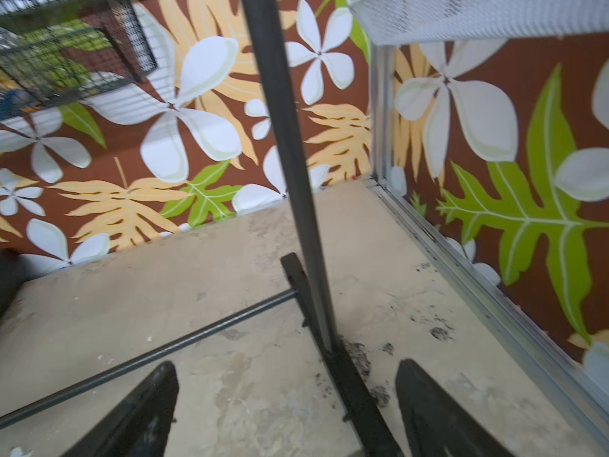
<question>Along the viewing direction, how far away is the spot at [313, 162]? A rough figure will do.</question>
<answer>567 mm.</answer>
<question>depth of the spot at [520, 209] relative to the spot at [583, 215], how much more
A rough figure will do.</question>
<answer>60 mm.</answer>
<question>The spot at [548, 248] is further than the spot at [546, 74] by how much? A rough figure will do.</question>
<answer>47 mm.</answer>
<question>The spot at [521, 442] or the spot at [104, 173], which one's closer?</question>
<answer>The spot at [521, 442].</answer>
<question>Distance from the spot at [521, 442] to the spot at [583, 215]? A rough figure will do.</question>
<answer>191 mm.</answer>
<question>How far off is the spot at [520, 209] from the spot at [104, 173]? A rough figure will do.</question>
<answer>648 mm.</answer>
